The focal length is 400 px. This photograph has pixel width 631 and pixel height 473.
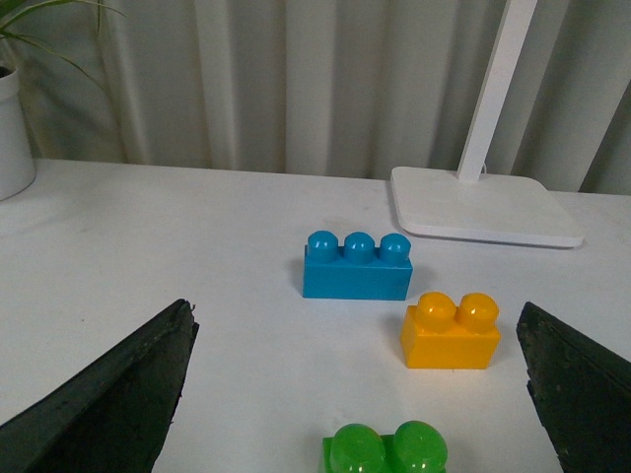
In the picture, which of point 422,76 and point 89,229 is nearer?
point 89,229

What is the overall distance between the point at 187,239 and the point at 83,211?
0.486ft

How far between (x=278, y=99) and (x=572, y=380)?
0.606 meters

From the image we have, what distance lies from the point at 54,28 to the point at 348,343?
22.85 inches

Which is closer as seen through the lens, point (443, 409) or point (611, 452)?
point (611, 452)

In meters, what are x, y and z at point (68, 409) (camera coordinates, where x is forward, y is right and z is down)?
(0.063, -0.040, 0.027)

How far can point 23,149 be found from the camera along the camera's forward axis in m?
0.487

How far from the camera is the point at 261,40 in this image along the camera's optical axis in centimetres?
56.6

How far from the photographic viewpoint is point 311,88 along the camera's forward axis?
570mm

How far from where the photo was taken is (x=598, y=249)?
0.461 m

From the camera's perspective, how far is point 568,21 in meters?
0.519

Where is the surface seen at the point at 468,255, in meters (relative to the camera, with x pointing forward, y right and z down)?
(0.436, 0.171, 0.015)

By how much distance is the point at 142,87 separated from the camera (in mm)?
572

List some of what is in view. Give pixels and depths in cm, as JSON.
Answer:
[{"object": "potted plant", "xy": [15, 129], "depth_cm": 46.8}, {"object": "yellow block", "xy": [453, 332], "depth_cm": 28.4}, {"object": "green block", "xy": [386, 452], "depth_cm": 20.6}]

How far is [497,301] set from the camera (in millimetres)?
374

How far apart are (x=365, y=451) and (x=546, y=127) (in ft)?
1.960

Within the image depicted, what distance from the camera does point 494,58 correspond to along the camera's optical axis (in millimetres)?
461

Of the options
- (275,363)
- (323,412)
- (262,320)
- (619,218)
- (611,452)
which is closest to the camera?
(611,452)
